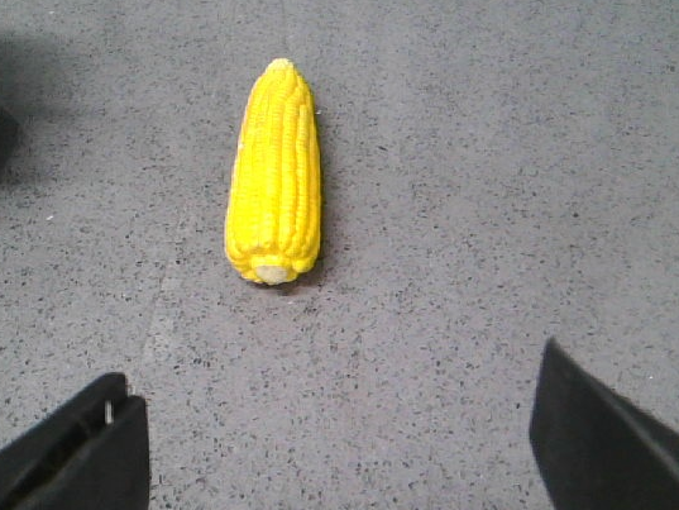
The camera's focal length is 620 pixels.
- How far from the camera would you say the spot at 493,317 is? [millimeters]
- The depth is 334 mm.
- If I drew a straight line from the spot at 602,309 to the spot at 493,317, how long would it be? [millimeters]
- approx 58 mm
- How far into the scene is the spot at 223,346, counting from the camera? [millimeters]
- Roughly 323 mm.
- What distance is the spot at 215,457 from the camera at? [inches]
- I'd say 11.3 in.
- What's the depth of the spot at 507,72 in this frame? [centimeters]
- The depth is 46.5 cm.
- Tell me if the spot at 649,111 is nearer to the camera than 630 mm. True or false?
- true
